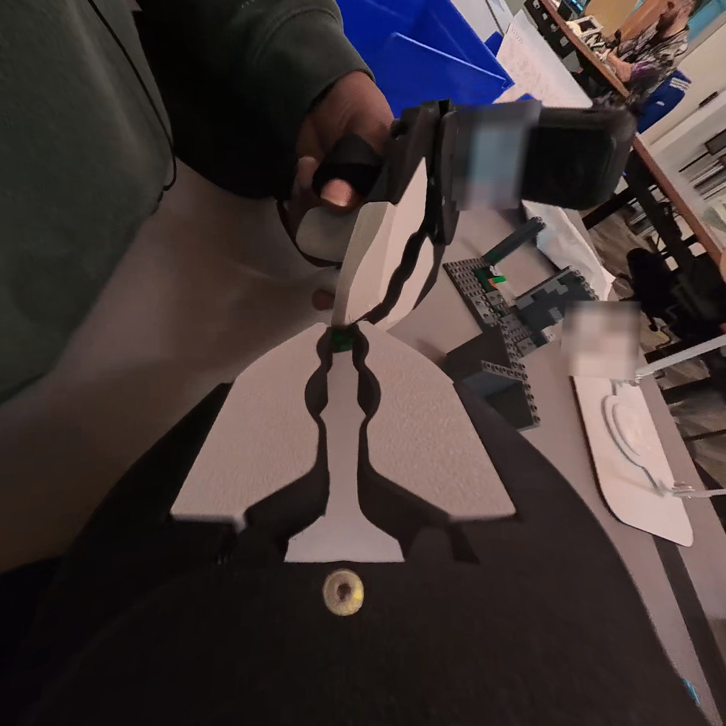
nearer the camera, pixel x=709, y=421 or the grey brick lego model seen at x=524, y=316: The grey brick lego model seen at x=524, y=316.
additional distance pixel x=32, y=156 beyond pixel x=82, y=537: 4.2 cm.
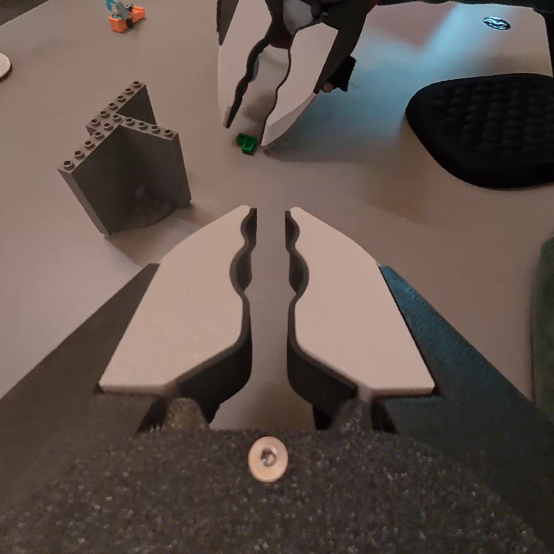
nearer the camera, the table seen at x=369, y=203 or pixel x=491, y=388: Pixel x=491, y=388.
additional distance pixel x=188, y=15 beyond pixel x=66, y=370: 27.5 cm.
